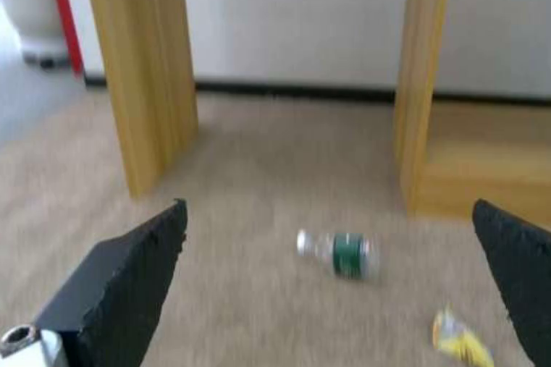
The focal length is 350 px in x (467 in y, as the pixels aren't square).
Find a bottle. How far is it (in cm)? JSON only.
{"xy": [350, 254], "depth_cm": 61.9}
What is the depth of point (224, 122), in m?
1.167
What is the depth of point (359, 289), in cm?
62.7
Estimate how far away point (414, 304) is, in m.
0.601
